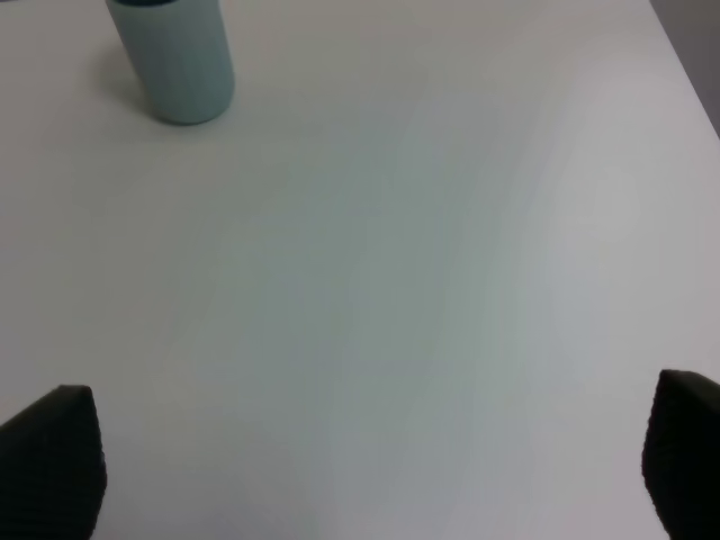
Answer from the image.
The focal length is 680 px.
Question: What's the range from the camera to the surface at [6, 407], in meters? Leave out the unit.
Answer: 0.357

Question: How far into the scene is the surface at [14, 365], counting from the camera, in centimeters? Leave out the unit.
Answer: 37.1

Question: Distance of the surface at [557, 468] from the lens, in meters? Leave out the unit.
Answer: 0.346

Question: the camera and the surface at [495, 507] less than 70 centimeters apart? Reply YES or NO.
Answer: YES

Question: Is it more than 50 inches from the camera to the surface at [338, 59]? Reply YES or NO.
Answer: NO

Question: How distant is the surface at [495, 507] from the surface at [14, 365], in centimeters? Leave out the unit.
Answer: 26.2

